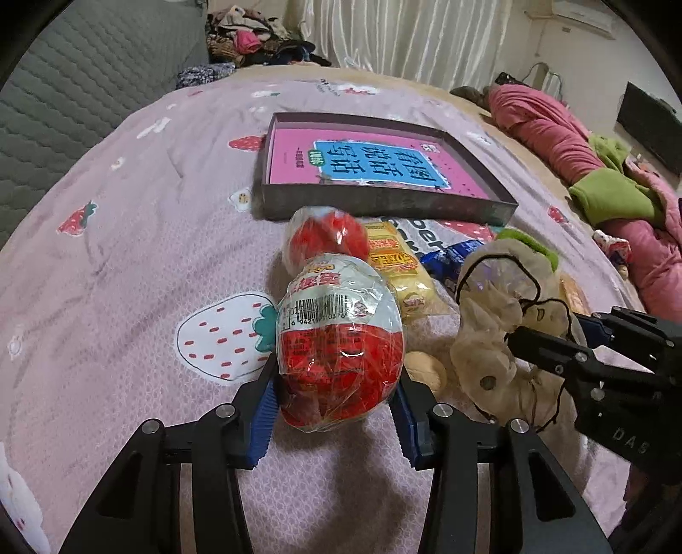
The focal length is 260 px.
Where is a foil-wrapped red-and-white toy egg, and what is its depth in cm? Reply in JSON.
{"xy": [339, 341], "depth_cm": 8.6}
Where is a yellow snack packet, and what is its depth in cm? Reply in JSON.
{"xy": [401, 273], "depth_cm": 16.2}
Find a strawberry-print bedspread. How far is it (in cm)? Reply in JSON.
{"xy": [128, 256], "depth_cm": 16.9}
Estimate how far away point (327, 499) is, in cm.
9.9
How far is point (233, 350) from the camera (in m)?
0.142
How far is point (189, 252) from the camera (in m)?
0.182
